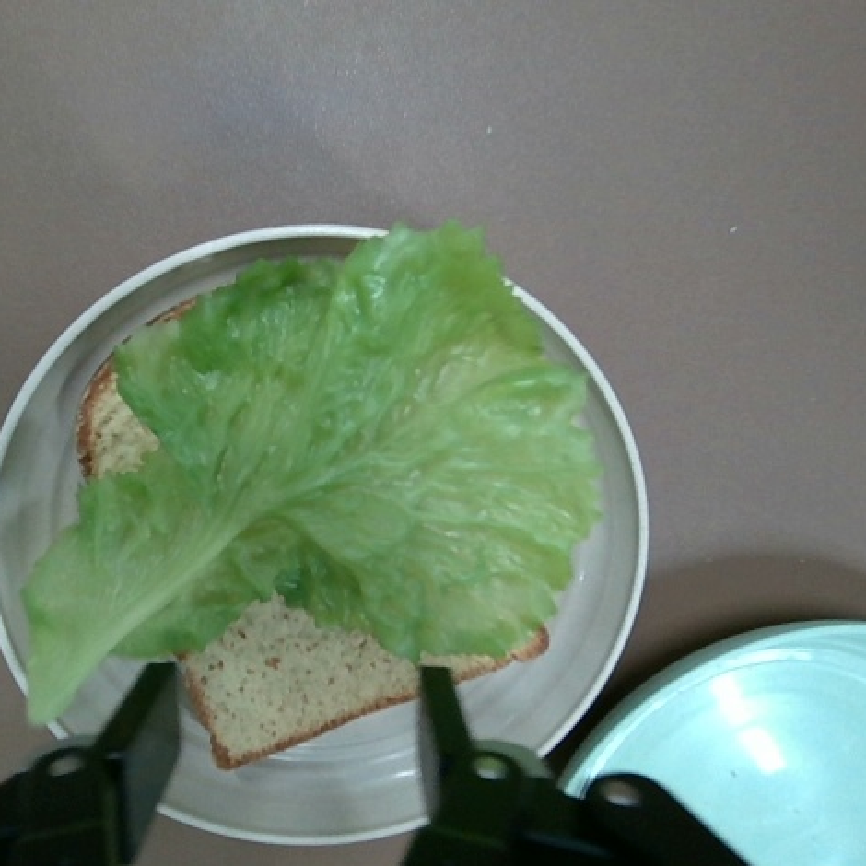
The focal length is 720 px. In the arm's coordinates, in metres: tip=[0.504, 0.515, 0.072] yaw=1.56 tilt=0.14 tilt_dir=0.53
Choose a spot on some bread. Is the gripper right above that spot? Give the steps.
Bread: pixel (280, 680)
Going straight down, the gripper lands at: (298, 606)
Offset right in the picture ≈ -0.006 m
Offset up in the picture ≈ -0.029 m
Picture right, in the arm's axes = (cos(yaw), sin(yaw)) = (cos(1.56), sin(1.56)) = (0.011, 1.000)
Picture up, in the arm's axes = (-sin(yaw), cos(yaw)) = (-1.000, 0.011)
Move = offset right × picture right + offset up × picture up = -0.006 × (0.011, 1.000) + (-0.029) × (-1.000, 0.011) = (0.029, -0.006) m
New position = tip + move = (0.504, 0.515) + (0.029, -0.006) = (0.533, 0.509) m
Length of the move = √(0.029² + (-0.006)²) = 0.030 m
Lined up (within 0.02 m)? 0.030 ≥ 0.02, so no
